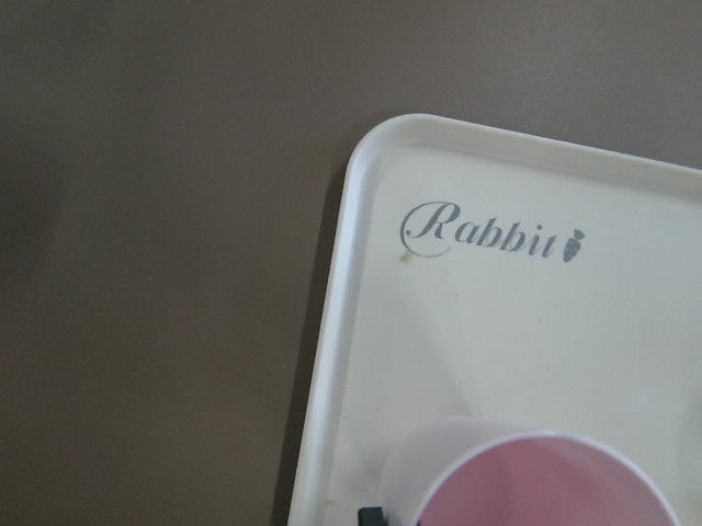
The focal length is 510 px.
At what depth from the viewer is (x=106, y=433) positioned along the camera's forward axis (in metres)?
0.21

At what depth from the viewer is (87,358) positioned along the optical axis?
21.2cm

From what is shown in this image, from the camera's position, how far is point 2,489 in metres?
0.20

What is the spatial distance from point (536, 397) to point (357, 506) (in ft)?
0.30

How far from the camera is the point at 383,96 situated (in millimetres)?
243

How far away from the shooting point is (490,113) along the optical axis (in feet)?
0.82

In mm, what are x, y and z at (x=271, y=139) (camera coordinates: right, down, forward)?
(-37, -58, 234)

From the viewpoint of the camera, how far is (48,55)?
228 millimetres

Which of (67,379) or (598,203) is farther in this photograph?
(598,203)

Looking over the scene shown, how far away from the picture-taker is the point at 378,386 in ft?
0.73

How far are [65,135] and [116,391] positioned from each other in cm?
11.4

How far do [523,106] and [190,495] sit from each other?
0.23 metres

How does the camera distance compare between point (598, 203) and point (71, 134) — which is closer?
point (71, 134)

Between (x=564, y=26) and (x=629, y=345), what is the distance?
0.534 ft

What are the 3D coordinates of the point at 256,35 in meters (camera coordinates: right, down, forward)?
(-0.045, -0.109, 0.241)

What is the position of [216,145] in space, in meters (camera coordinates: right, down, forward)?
(-0.061, -0.055, 0.231)

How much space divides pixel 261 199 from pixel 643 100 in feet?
0.65

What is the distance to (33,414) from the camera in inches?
8.13

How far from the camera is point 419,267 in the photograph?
0.23 meters

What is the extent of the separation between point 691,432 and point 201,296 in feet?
0.76

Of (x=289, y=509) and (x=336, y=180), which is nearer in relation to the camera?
(x=289, y=509)
